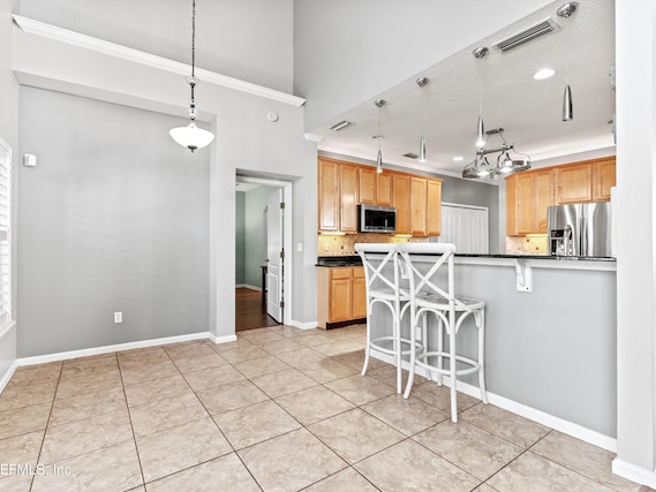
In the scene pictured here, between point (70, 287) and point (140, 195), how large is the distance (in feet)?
3.90

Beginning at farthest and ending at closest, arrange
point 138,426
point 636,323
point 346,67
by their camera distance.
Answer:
point 346,67 > point 138,426 > point 636,323

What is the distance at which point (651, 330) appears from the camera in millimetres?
1707

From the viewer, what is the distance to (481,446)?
202cm

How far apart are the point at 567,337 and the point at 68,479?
2.90 meters

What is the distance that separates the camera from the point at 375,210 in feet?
18.8

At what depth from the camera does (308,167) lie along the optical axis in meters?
4.82

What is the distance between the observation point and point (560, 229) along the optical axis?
5250 mm

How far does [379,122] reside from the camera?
172 inches

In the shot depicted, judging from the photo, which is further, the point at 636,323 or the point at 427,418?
the point at 427,418

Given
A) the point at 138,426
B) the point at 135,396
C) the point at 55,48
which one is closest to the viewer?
the point at 138,426

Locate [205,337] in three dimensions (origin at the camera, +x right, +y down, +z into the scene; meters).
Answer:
(-1.55, 1.15, 4.26)

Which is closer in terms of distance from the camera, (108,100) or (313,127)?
(108,100)

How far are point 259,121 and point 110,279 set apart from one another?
2570 millimetres

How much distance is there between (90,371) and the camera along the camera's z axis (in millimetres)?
3072

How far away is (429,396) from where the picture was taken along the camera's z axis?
2.67 meters

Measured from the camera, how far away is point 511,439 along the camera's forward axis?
2.10 metres

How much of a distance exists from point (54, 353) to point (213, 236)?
198 cm

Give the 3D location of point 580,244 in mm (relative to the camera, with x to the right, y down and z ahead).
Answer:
(3527, -18, 4972)

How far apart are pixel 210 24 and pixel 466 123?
349 centimetres

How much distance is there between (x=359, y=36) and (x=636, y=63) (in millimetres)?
2770

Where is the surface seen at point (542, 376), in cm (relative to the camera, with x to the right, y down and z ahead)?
(140, 85, 232)

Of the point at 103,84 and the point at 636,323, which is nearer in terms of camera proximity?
the point at 636,323
